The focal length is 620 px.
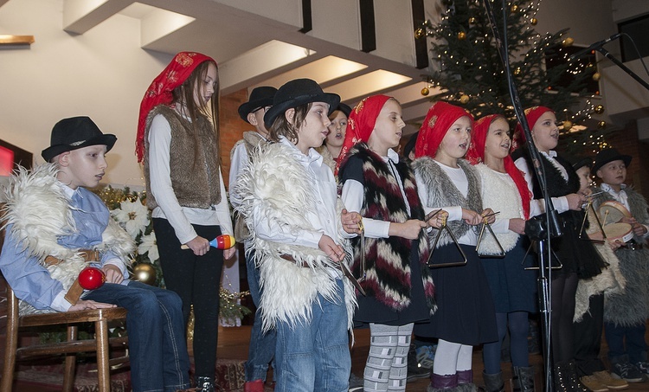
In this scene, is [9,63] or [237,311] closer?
[237,311]

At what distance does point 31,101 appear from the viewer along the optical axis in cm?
696

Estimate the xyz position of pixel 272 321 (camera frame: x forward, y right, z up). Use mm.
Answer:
(2348, -198, -474)

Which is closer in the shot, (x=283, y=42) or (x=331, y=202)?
(x=331, y=202)

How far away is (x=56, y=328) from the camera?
316 centimetres

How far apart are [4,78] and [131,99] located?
1.50 meters

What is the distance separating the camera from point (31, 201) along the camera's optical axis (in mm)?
2500

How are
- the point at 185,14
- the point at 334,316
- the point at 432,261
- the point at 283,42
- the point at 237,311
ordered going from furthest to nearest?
the point at 283,42 → the point at 185,14 → the point at 237,311 → the point at 432,261 → the point at 334,316

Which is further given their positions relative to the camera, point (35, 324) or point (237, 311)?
point (237, 311)

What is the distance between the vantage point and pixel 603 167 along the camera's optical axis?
470 centimetres

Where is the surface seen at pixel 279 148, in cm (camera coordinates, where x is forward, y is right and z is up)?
(238, -17, 18)

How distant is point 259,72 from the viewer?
8.38m

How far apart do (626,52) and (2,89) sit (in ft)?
36.7

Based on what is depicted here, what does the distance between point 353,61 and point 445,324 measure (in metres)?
5.59

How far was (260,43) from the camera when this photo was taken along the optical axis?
7.81 metres

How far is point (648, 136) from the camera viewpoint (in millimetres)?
12109

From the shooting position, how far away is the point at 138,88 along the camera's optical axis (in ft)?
26.1

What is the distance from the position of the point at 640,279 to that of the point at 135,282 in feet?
11.7

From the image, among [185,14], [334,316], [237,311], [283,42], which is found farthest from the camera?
[283,42]

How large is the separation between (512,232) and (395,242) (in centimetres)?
101

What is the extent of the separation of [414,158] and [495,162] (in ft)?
1.56

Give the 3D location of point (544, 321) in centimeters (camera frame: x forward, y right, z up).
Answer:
(197, 70, -40)

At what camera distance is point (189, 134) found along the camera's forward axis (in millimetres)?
2885
